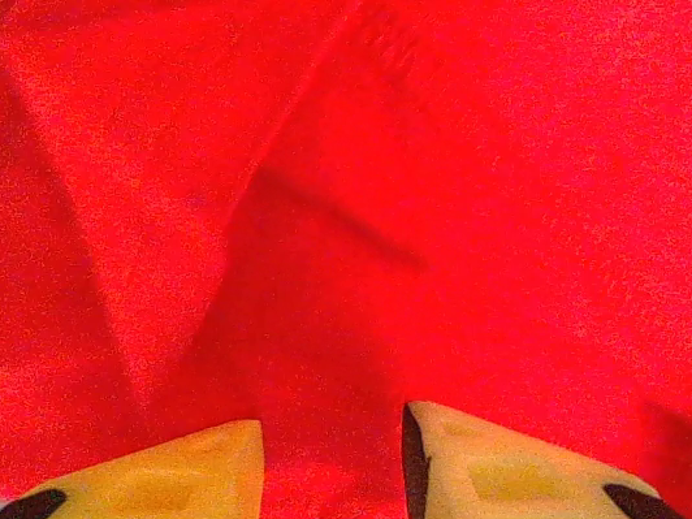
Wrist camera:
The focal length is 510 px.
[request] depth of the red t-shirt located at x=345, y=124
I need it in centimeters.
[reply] About 8.9 centimeters.
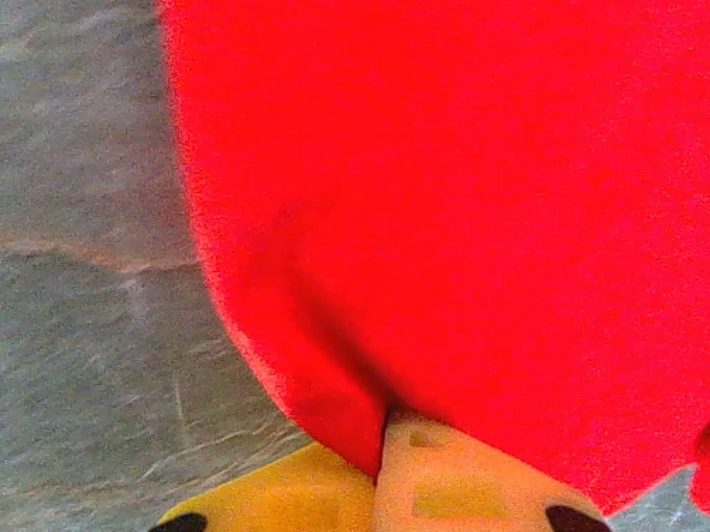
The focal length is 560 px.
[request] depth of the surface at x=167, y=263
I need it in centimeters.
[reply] About 7.3 centimeters.
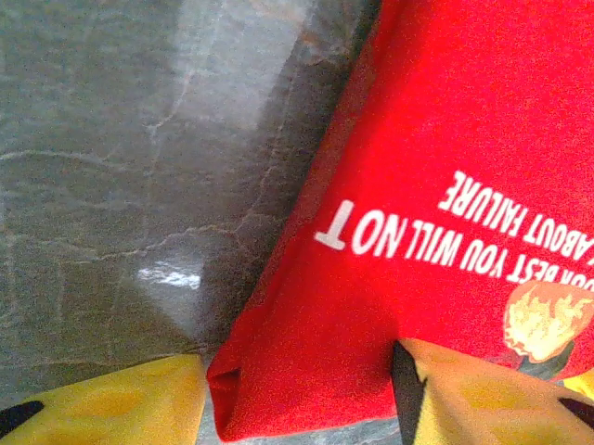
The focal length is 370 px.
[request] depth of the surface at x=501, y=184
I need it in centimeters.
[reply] About 9.2 centimeters.
